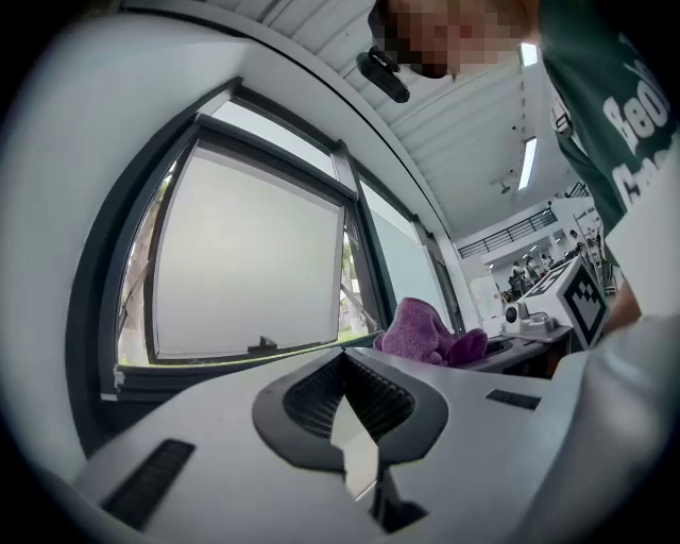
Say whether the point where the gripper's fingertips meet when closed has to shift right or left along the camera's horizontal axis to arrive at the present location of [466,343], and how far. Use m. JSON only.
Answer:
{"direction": "right", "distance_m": 0.089}

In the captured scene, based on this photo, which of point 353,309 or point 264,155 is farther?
point 353,309

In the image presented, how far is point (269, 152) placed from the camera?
50.5 cm

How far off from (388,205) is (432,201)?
3.355 feet

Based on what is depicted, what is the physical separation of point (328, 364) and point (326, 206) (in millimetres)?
875

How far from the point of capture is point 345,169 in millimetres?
993

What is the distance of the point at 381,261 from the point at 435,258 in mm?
1795

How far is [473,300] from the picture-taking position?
2.172 meters

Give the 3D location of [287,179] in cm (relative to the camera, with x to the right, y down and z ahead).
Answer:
(-23.6, -40.9, 63.3)

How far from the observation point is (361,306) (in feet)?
2.341

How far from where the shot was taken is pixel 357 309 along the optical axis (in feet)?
2.477

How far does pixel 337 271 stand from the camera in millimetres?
837

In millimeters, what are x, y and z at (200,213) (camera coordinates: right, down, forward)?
(-480, -200, 427)

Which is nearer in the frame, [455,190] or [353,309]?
[353,309]

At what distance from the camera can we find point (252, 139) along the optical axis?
447 millimetres

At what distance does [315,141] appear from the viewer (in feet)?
3.439

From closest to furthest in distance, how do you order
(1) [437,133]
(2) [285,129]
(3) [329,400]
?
1. (3) [329,400]
2. (2) [285,129]
3. (1) [437,133]

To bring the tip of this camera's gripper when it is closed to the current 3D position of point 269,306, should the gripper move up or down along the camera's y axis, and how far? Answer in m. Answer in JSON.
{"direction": "down", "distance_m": 0.078}

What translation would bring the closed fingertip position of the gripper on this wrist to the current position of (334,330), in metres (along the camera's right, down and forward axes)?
(-0.041, 0.238, 0.648)

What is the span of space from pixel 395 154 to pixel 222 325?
1925 millimetres

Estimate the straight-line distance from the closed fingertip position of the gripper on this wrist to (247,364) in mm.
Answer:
273

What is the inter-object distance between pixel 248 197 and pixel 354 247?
1.738 ft

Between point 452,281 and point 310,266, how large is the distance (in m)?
2.722

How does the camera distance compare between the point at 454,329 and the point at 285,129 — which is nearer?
the point at 285,129

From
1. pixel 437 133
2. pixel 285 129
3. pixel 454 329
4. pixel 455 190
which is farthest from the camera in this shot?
pixel 455 190

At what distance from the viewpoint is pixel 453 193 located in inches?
87.62

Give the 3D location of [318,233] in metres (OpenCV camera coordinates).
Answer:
(-0.115, -0.195, 0.797)
